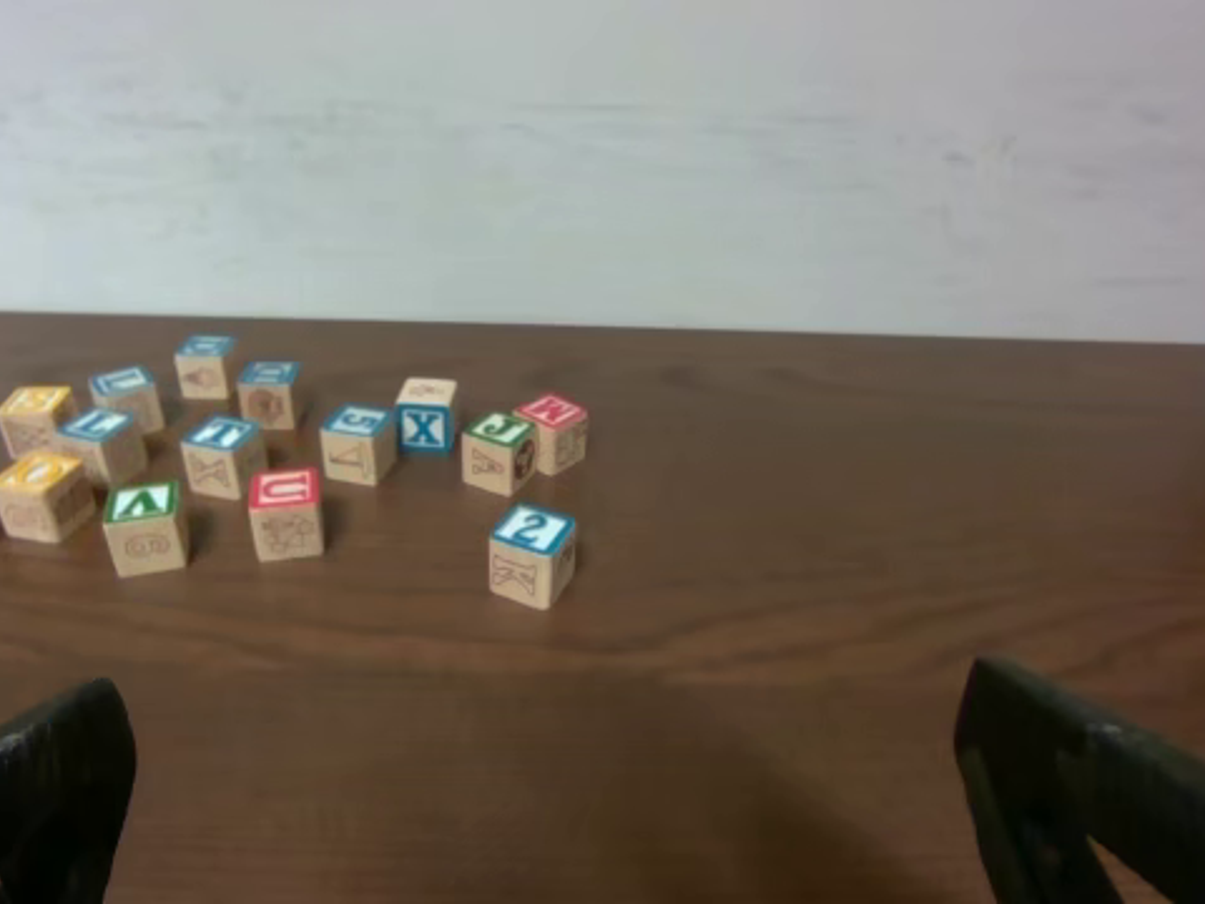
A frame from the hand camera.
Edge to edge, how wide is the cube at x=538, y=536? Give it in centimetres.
3.7 centimetres
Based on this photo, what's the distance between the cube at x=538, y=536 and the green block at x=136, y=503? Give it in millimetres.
180 millimetres
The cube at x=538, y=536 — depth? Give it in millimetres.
346 millimetres
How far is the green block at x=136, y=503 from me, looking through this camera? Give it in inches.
14.2 inches
